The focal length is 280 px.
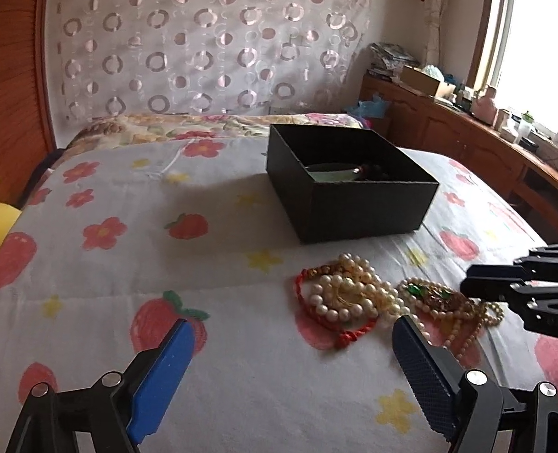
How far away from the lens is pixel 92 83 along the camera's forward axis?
1.478m

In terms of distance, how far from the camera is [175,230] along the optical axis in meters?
0.222

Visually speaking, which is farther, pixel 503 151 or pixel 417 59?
pixel 417 59

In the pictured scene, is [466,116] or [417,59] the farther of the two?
[417,59]

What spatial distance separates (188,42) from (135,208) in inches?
73.64

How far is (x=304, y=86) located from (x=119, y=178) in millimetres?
1998

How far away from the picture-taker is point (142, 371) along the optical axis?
7.2 cm

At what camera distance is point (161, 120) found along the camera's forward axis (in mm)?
1175

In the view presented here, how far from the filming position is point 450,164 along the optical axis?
1.453 ft

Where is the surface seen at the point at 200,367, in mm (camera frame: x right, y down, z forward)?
(-44, 76, 136)

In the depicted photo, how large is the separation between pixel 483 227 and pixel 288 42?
1973 millimetres

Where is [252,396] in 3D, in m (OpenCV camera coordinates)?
(-0.015, 0.087, 0.127)

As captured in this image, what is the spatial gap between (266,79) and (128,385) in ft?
7.030

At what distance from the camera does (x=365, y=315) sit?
17.3 cm

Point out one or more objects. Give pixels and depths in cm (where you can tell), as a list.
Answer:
- bed (249, 390): 12.9 cm
- black open box (354, 190): 20.1 cm
- cluttered wooden cabinet (478, 131): 114.4 cm
- red bead string (354, 333)
- white pearl necklace (345, 290)

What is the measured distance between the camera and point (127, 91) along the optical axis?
5.331 ft

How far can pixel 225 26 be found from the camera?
1.553 m

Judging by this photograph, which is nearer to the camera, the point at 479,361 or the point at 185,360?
the point at 185,360
